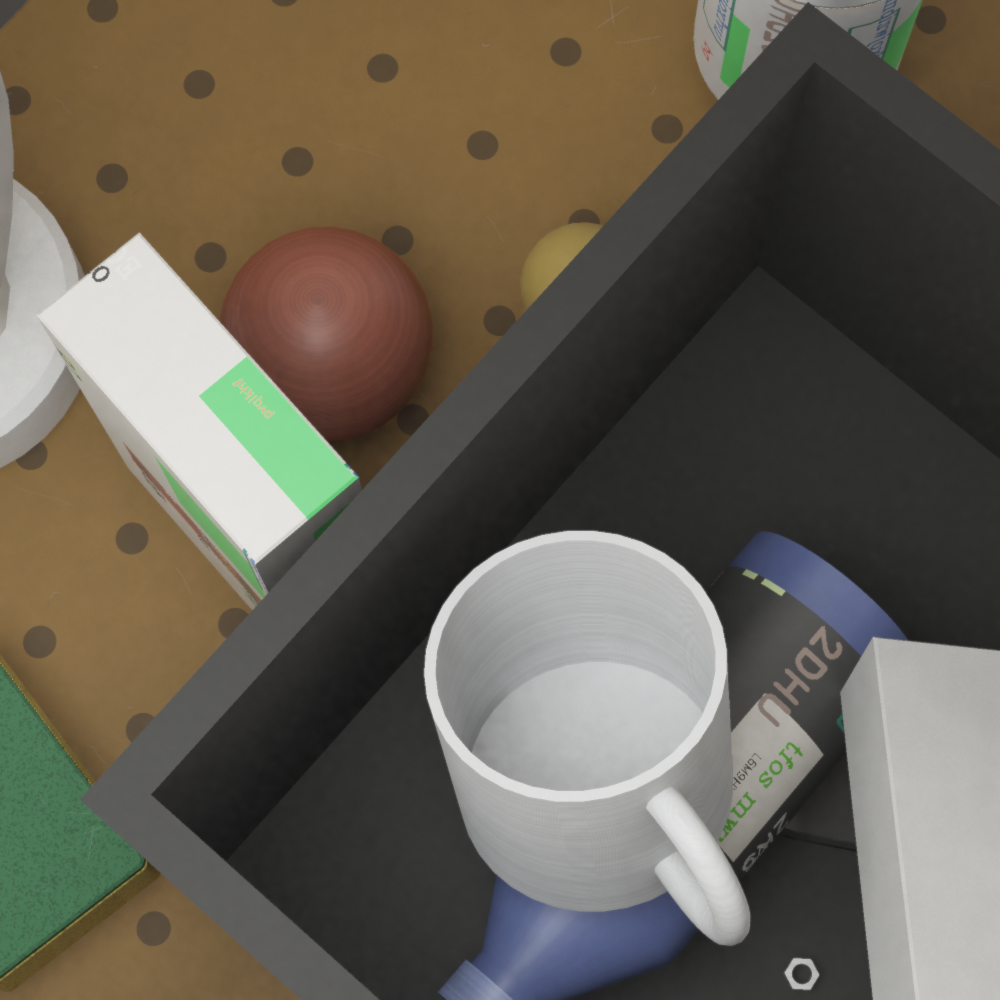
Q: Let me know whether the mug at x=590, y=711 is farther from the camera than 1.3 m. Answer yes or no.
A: no
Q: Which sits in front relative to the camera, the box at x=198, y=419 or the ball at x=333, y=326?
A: box
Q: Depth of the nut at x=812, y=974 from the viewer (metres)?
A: 0.774
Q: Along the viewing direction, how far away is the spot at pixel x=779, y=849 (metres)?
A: 0.789
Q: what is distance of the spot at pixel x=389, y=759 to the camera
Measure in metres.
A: 0.798
